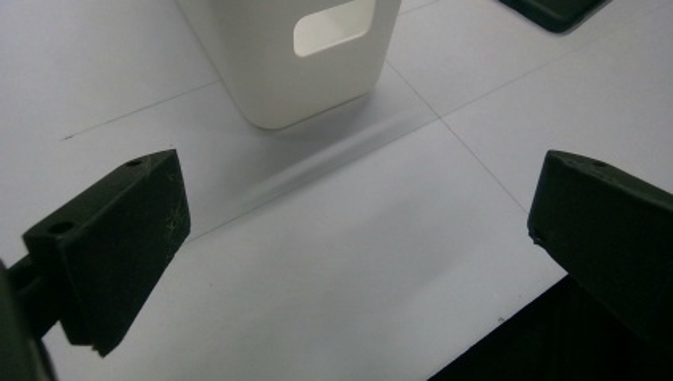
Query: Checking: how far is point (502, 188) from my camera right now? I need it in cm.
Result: Roughly 19.0 cm
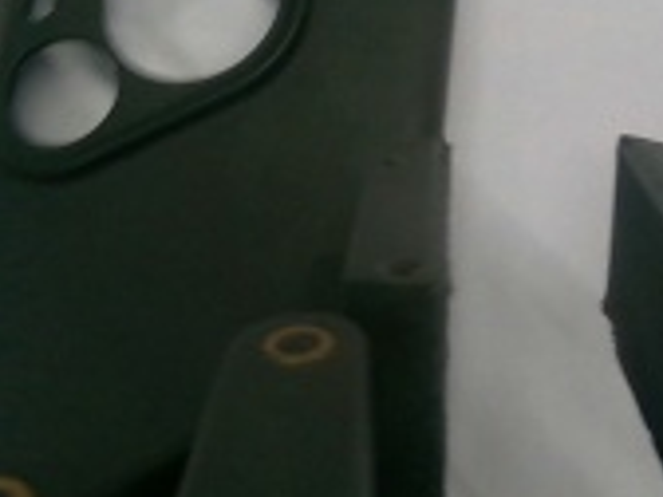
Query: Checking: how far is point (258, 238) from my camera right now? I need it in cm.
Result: Roughly 13.6 cm
